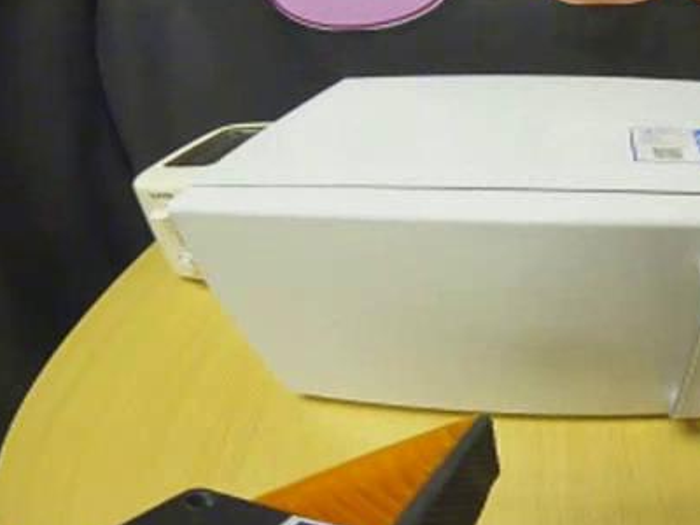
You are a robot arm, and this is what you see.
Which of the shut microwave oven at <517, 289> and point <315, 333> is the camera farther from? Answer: point <315, 333>
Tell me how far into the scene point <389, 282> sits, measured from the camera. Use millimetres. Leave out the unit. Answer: 331
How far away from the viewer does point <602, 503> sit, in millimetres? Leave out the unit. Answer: 339
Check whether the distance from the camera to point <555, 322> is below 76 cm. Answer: Yes
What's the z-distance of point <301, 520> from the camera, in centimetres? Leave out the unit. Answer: 9.7
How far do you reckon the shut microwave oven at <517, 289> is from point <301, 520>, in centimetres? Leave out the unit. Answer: 23.4
